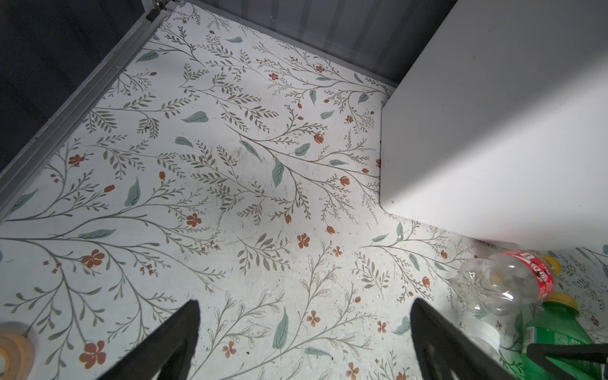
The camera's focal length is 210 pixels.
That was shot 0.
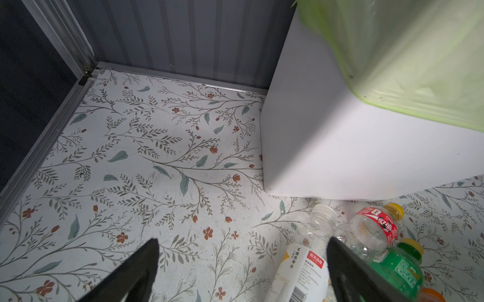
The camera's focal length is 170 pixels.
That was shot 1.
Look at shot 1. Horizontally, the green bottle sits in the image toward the right.
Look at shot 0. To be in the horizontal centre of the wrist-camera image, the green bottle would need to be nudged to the left.
